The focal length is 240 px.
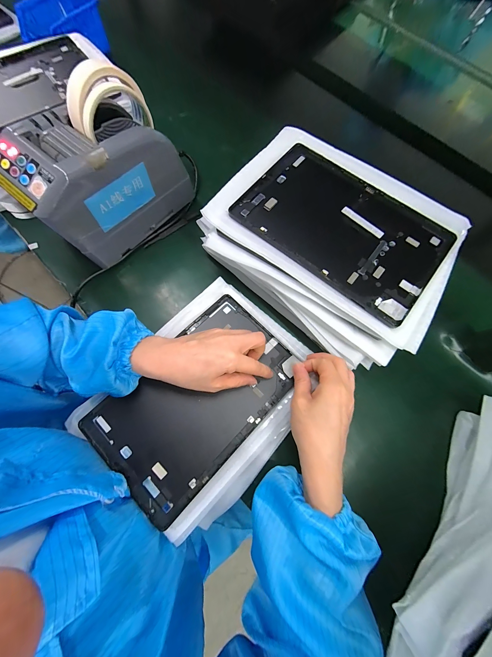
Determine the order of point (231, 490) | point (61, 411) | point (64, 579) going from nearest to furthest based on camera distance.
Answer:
1. point (64, 579)
2. point (231, 490)
3. point (61, 411)

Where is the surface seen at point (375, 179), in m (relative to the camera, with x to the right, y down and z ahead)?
(0.171, -0.196, 0.311)

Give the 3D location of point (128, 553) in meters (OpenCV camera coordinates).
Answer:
(-0.102, 0.195, 0.205)

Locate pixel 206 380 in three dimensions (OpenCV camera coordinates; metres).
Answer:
(-0.043, 0.058, 0.262)

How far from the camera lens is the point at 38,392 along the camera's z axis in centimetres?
25.8

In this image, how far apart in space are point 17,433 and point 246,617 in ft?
0.955

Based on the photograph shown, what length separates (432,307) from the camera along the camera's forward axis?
0.892 ft

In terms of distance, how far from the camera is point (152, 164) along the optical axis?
0.305 metres

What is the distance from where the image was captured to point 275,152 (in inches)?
13.08

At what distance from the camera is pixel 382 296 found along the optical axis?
0.892ft

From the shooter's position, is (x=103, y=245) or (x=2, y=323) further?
(x=103, y=245)

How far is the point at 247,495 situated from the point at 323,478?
0.323 ft

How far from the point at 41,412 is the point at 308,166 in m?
0.462

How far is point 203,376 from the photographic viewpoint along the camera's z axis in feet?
0.844

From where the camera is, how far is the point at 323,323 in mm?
295

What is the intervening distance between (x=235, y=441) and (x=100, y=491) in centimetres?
13.8

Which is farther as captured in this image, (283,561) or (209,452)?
(209,452)

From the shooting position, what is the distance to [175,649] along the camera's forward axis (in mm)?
198

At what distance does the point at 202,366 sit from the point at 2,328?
198mm

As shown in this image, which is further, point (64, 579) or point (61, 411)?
point (61, 411)

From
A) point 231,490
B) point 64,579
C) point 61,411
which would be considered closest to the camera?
point 64,579

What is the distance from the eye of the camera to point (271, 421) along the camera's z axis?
293 mm

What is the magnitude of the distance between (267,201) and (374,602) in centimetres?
45.4
